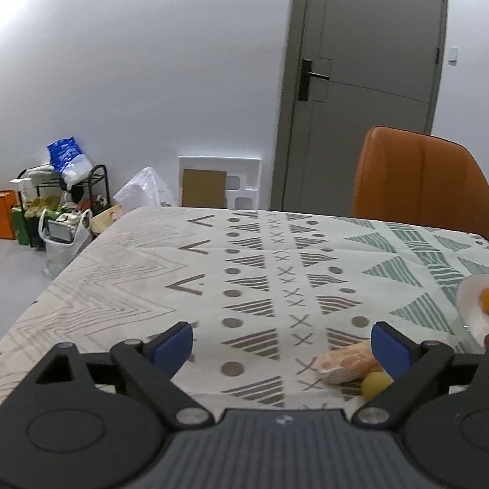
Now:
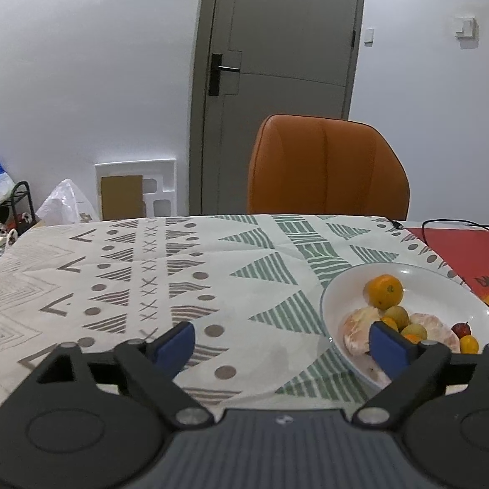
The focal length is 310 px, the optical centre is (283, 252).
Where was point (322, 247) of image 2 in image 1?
[436, 256]
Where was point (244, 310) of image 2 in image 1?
[383, 305]
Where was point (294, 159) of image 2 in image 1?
[395, 171]
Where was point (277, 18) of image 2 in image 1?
[366, 29]
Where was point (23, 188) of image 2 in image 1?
[101, 171]
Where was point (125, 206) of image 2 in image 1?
[206, 200]
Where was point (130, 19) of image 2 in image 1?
[219, 18]
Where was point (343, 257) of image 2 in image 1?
[455, 267]
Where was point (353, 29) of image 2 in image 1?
[437, 46]
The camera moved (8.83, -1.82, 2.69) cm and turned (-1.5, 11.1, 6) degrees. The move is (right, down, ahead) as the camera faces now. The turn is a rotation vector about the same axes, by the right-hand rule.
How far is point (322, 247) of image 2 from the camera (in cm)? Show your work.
Match in image 1: (436, 256)
Lens distortion: too large to triangulate
Depth by eye ≈ 43.7 cm
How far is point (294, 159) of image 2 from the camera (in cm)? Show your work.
Match in image 1: (395, 171)
Lens distortion: too large to triangulate
Depth by eye ≈ 72.3 cm
